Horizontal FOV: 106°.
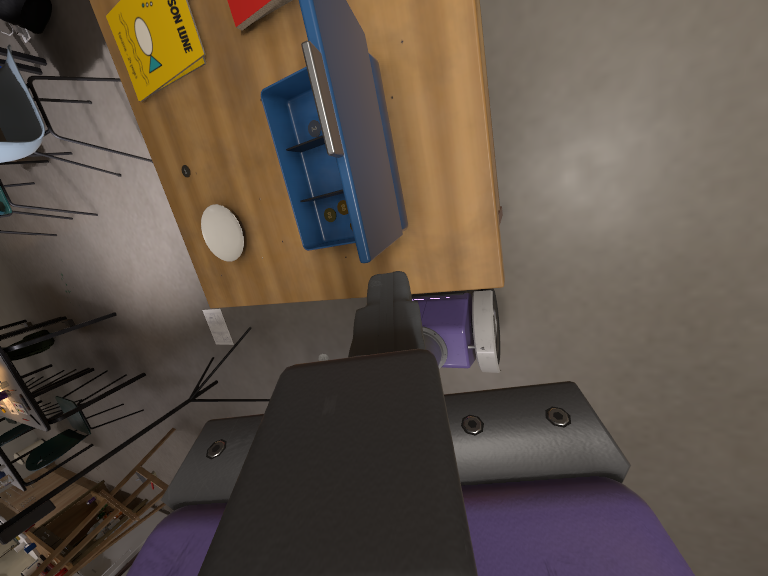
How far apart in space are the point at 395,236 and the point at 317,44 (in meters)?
0.192

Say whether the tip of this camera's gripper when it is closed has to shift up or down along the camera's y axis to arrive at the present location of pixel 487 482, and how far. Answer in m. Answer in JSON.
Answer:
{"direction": "down", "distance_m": 0.034}

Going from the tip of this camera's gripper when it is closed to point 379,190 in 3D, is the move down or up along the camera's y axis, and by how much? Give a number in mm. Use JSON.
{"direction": "up", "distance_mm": 106}

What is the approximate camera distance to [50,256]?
115.09 inches

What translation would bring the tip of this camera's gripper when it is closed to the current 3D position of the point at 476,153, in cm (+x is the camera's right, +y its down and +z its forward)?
(12.1, -18.6, 23.3)

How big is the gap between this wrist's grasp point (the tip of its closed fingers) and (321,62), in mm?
174

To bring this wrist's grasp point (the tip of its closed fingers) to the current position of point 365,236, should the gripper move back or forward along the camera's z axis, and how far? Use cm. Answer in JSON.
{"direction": "forward", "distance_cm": 8.1}

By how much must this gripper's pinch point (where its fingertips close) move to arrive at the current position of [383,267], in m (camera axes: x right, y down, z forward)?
(-0.005, -0.039, 0.345)

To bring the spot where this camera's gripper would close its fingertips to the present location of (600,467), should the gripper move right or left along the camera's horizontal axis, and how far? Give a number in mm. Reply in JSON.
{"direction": "right", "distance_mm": 35}

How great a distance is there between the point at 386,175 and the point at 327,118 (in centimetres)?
15.3

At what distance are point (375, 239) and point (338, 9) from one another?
0.199 m

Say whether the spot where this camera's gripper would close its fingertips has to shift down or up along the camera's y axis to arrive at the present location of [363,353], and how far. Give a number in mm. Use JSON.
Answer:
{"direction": "down", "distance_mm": 20}

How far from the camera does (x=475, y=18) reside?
1.137ft

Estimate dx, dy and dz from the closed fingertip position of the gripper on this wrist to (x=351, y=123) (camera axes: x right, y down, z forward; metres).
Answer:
(-0.032, -0.142, 0.084)

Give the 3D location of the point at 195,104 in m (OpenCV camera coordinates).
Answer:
(-0.356, -0.347, 0.545)

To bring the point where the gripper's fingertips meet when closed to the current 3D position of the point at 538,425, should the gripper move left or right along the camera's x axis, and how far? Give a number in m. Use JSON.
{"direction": "right", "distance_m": 0.028}

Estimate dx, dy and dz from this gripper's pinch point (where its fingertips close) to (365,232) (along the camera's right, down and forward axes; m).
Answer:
(-0.020, -0.050, 0.081)

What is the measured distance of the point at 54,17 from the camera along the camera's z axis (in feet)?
5.985

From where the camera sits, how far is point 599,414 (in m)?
1.312

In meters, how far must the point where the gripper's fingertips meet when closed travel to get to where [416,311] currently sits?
0.042
